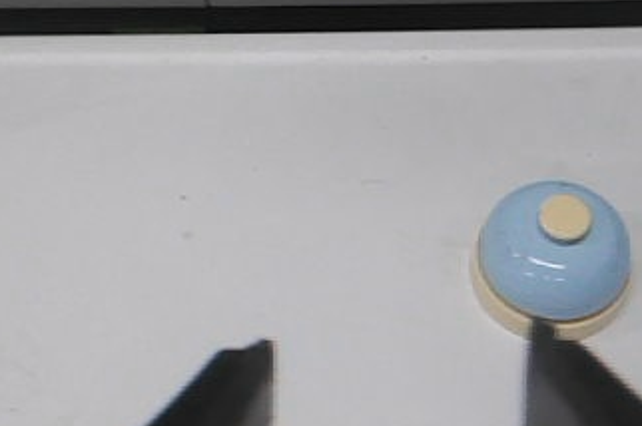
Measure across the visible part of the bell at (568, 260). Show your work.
Physical size: about 6.1 cm
Edge pixels: (472, 250), (631, 267)
Size in pixels = sqrt((631 - 472)^2 + (267 - 250)^2) = 160 px
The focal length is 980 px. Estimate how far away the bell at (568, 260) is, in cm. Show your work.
Distance from the camera = focal length * physical size / size in pixels = 980 * 6.1 / 160 = 37.4 cm
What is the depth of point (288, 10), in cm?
48.4
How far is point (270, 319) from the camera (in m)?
0.39
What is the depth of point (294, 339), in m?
0.38
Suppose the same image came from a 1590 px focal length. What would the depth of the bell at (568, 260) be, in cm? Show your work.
Distance from the camera = focal length * physical size / size in pixels = 1590 * 6.1 / 160 = 60.6 cm
